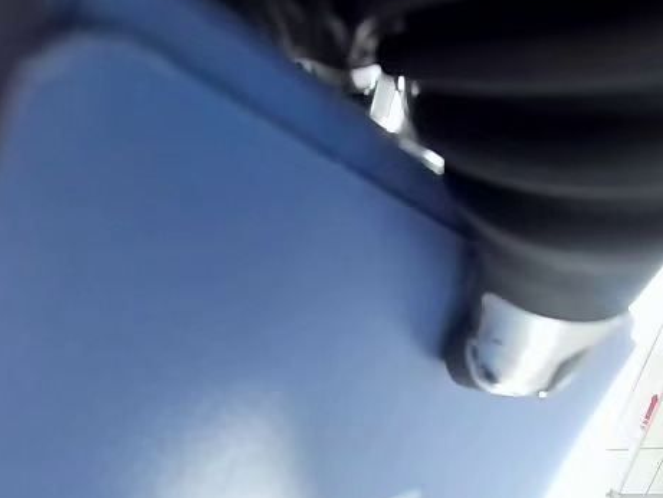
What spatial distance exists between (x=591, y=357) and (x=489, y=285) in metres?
0.06

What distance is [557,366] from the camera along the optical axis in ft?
0.22

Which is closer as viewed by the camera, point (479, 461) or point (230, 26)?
point (230, 26)

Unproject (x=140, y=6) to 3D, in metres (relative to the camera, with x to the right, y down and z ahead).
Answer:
(-0.018, -0.023, 0.043)

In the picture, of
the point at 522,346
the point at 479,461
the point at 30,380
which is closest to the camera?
the point at 30,380

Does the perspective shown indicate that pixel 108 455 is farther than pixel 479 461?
No

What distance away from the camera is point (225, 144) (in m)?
0.05

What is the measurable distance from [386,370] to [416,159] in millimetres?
34

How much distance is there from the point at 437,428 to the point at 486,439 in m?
0.02

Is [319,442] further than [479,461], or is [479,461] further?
[479,461]

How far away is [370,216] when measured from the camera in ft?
0.20

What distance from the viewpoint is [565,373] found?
0.07 m

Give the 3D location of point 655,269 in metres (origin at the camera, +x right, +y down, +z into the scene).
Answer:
(0.041, 0.003, 0.055)

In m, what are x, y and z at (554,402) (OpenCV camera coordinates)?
(0.053, 0.037, 0.101)

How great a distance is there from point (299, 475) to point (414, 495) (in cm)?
3.2

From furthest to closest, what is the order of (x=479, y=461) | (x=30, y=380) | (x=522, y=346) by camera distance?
1. (x=479, y=461)
2. (x=522, y=346)
3. (x=30, y=380)

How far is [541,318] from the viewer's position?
63 mm

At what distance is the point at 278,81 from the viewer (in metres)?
0.05

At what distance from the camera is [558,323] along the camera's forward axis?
2.46 inches

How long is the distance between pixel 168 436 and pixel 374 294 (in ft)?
0.12

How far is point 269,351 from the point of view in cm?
5.9

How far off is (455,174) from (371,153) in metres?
0.01

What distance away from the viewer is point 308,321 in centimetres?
6.1
